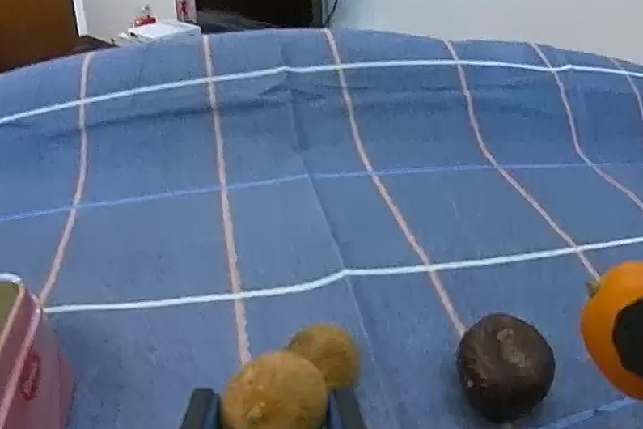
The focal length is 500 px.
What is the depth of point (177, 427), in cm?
16.3
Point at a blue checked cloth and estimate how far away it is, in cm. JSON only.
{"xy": [194, 201], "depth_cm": 26.9}
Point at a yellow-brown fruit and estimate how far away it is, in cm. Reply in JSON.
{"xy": [275, 402], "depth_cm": 10.8}
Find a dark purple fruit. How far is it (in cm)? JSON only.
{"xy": [504, 354], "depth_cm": 15.4}
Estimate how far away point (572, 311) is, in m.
0.195
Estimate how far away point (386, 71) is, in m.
0.314
